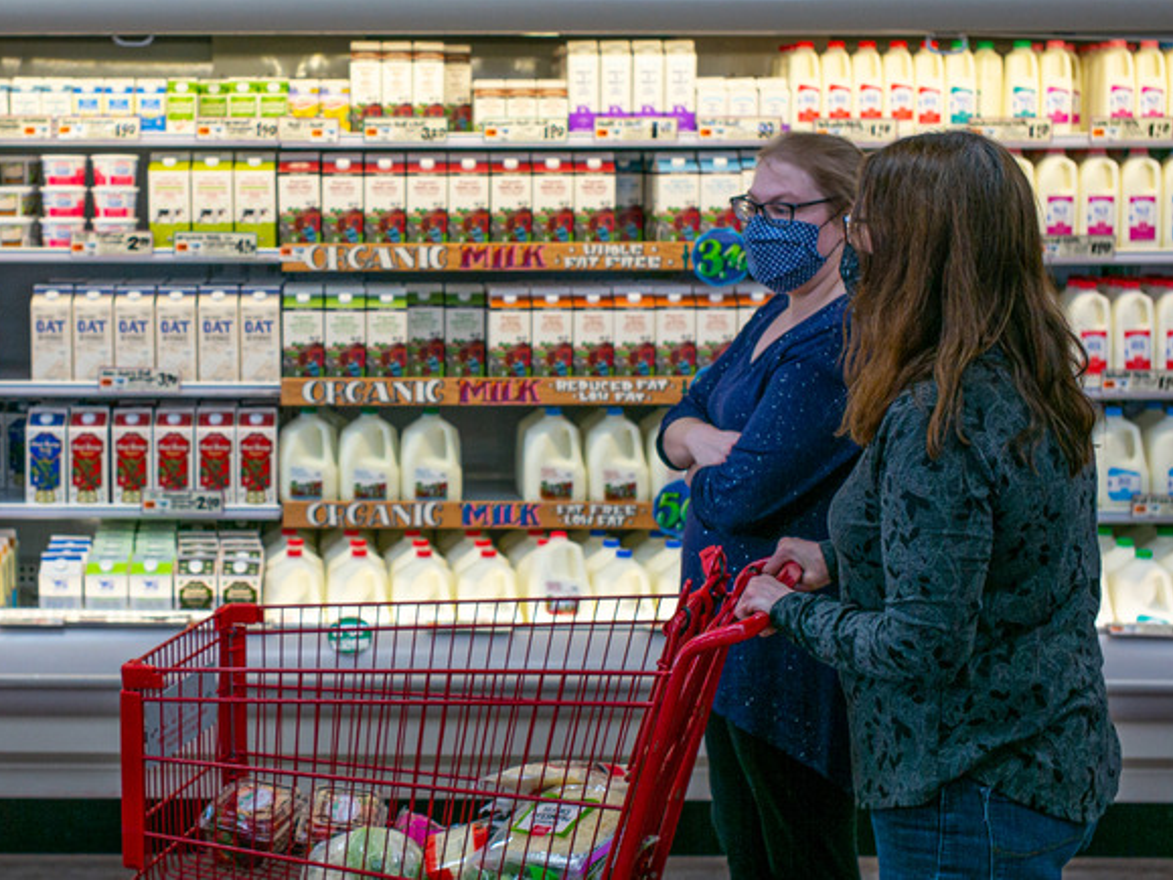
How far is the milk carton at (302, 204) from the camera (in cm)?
390.8
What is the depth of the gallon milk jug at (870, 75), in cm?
397.5
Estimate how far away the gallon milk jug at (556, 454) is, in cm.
396.7
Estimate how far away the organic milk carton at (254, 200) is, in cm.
391.8
